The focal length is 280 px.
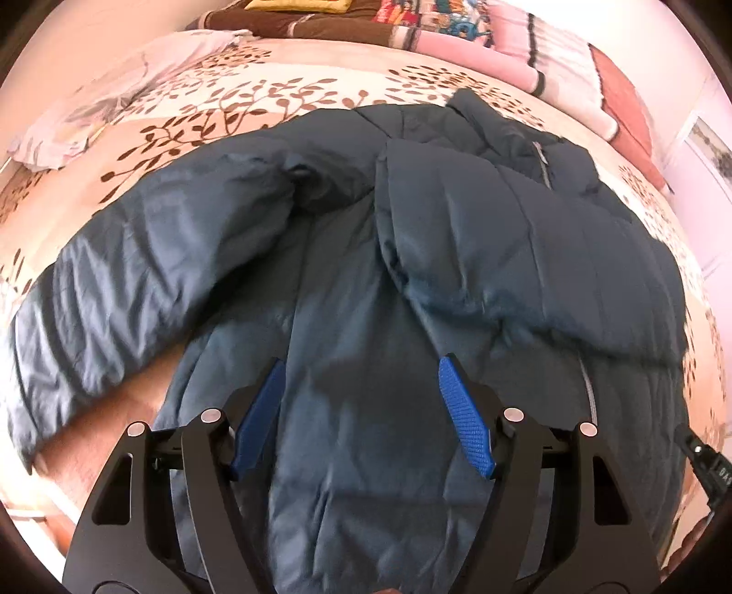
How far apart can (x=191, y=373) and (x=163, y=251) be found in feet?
0.23

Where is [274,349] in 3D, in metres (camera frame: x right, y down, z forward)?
(-0.044, 0.029, 0.133)

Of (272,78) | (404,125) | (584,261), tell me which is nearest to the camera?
(584,261)

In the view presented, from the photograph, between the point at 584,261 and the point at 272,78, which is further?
the point at 272,78

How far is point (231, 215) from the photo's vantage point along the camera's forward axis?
127mm

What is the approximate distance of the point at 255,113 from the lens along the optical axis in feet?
0.91

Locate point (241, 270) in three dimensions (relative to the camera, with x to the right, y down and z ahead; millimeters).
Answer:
(-69, -12, 150)

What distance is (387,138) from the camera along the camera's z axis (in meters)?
0.22

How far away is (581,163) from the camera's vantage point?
26.7cm

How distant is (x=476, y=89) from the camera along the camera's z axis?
435 mm

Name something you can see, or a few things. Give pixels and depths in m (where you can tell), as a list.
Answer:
- pale garment [92,105]
- dark blue padded jacket [366,274]: 0.157 m

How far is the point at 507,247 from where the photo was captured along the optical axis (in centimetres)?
15.2

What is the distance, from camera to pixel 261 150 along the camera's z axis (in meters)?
0.17

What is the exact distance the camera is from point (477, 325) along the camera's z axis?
0.498ft

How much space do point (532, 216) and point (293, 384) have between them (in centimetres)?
18.9

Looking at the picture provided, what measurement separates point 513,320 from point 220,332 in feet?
0.55

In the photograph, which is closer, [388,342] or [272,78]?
[388,342]

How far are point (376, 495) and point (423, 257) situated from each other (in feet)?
0.40
